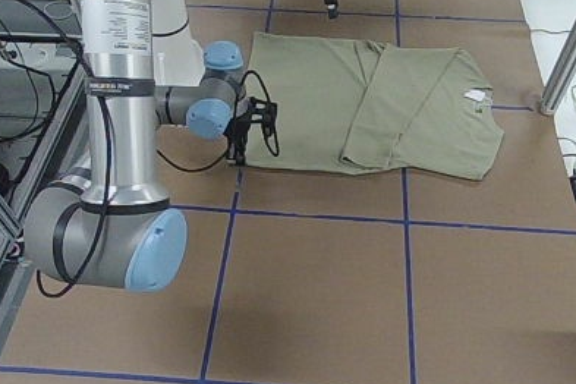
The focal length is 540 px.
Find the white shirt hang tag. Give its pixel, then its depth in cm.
(474, 94), 147.3 cm
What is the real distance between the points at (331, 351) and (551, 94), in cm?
87.7
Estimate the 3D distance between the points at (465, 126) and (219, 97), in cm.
69.8
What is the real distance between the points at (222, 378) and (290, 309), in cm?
19.3
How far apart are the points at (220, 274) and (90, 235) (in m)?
0.467
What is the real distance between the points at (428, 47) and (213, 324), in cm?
105.7
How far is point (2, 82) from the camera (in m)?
2.587
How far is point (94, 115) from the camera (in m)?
0.681
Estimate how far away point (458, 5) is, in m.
1.727
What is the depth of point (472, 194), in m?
1.290
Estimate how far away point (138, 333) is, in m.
1.077
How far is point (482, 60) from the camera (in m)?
1.572
